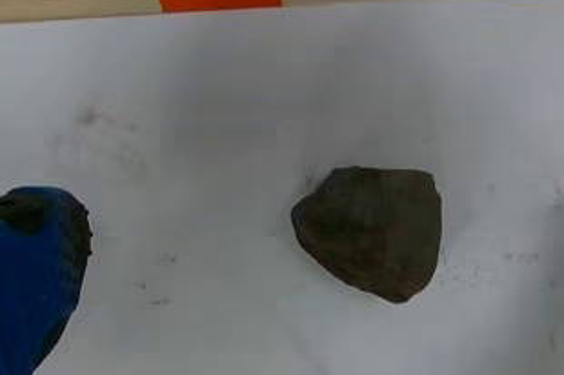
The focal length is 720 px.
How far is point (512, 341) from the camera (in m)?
0.142
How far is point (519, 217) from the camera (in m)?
0.130
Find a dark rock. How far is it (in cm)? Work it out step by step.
Position in the image: (372, 221)
Opposite edges: (294, 232), (440, 238)
Size in the image = √((440 − 294)² + (238 − 232)²) = 146 px
Real size ≈ 2.5 cm
Distance = focal length × real size ÷ size in the image = 720 × 2.5 ÷ 146 = 12.3 cm
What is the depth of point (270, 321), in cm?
14.5
